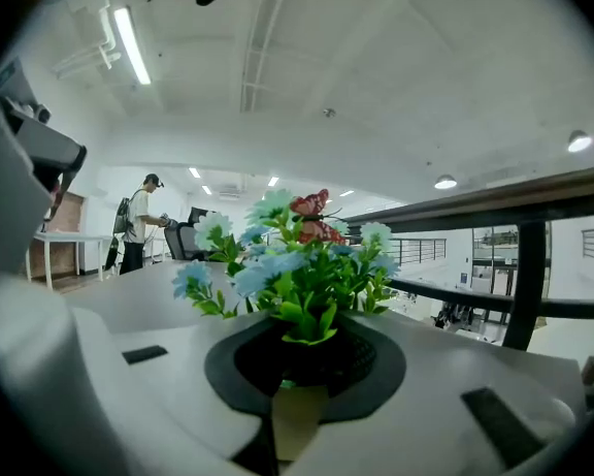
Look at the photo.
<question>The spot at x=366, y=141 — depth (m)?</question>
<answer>about 3.20 m</answer>
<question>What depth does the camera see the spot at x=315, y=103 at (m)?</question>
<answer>about 2.41 m</answer>
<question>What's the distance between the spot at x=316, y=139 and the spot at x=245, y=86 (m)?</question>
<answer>about 1.73 m</answer>
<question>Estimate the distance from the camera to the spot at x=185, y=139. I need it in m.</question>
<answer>about 2.33 m</answer>
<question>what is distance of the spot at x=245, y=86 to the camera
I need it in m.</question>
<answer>about 1.90 m</answer>
